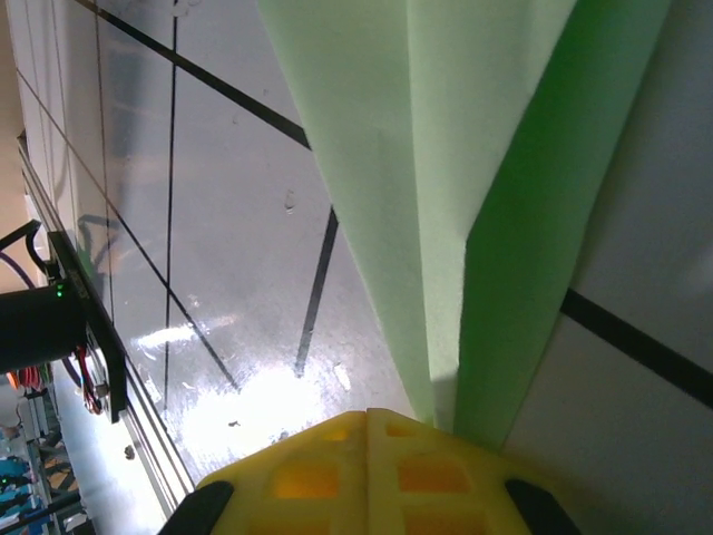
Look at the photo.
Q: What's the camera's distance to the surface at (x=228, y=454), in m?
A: 0.185 m
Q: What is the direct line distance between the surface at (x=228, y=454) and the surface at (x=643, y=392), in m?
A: 0.167 m
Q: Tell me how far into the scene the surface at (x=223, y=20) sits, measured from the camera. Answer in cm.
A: 12.6 cm
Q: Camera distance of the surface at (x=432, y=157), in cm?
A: 7.7 cm
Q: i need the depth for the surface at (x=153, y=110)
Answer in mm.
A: 181 mm
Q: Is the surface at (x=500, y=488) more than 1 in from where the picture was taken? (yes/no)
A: yes
